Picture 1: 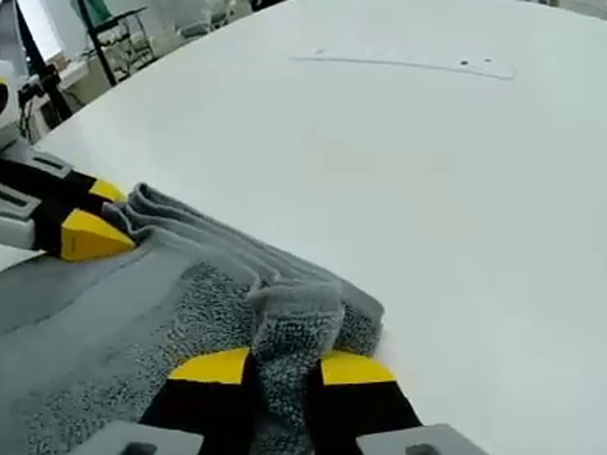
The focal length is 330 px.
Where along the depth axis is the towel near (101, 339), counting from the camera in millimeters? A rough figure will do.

about 126 mm

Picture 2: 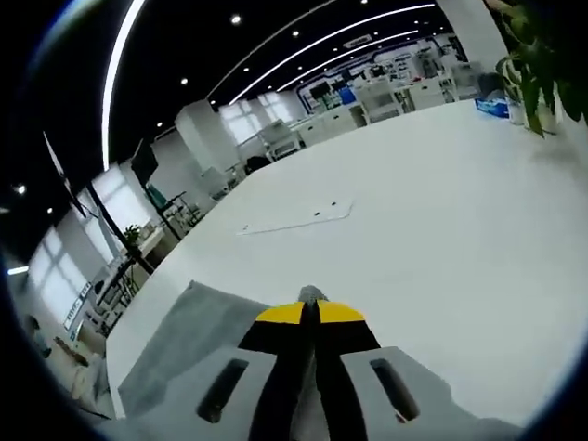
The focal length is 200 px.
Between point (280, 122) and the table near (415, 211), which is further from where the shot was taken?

point (280, 122)

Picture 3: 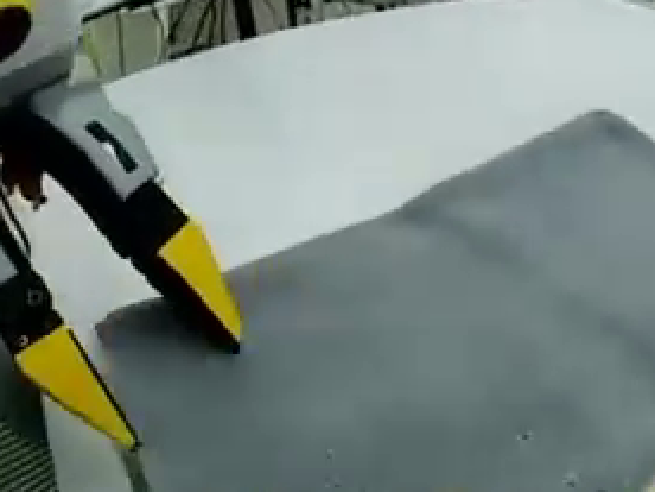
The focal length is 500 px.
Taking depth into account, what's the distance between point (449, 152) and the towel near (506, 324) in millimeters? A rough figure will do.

about 169 mm

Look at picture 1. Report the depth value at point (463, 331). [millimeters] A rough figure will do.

about 128 mm

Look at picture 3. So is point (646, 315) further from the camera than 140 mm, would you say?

yes

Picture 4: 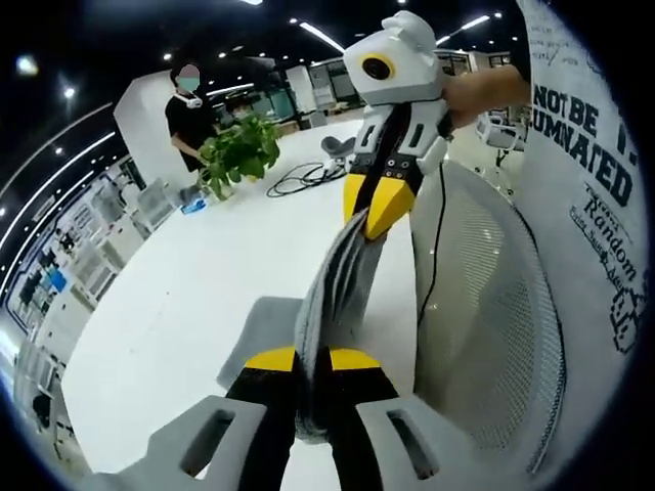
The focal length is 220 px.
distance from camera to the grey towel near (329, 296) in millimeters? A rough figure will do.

about 123 mm

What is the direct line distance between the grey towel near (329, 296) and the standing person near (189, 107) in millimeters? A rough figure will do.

about 1914 mm

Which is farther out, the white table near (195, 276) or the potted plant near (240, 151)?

the potted plant

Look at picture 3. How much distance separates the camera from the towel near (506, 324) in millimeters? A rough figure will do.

about 204 mm

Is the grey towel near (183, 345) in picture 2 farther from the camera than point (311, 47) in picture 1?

no

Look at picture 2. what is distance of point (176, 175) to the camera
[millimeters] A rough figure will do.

about 4211 mm

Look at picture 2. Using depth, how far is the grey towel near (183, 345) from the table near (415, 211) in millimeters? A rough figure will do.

about 382 mm

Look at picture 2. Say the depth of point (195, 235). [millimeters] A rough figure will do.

about 698 mm

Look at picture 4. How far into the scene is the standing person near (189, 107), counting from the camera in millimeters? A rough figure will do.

about 1222 mm

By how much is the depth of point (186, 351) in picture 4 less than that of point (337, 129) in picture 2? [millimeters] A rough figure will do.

1993 mm

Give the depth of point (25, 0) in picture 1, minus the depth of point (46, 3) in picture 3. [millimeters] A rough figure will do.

2173 mm

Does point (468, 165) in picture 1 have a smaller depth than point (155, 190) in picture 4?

yes

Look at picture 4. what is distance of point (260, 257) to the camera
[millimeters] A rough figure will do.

about 494 mm

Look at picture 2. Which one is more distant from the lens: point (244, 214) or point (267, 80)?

point (267, 80)

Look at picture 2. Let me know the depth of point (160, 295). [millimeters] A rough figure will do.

about 418 mm

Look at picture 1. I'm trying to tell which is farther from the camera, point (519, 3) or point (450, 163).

point (519, 3)

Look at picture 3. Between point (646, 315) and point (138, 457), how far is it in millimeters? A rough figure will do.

about 223 mm

